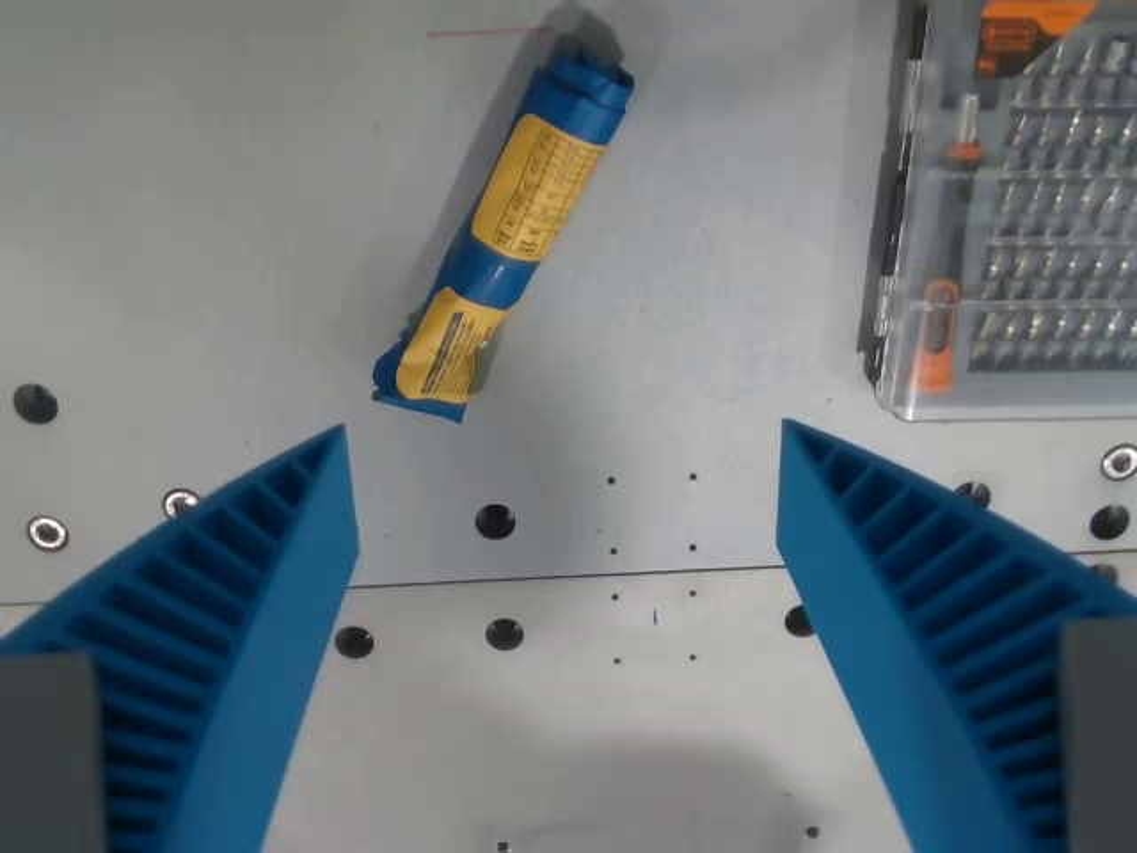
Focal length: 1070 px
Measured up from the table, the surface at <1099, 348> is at 0.016 m.
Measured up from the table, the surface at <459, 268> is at 0.030 m.
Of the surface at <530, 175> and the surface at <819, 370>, the surface at <530, 175> is higher.
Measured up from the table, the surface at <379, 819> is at 0.000 m.
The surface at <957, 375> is 0.020 m above the table.
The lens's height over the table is 0.418 m.
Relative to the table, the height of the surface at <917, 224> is 0.015 m.
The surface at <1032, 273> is 0.016 m above the table.
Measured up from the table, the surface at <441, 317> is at 0.032 m.
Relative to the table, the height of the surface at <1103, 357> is 0.017 m.
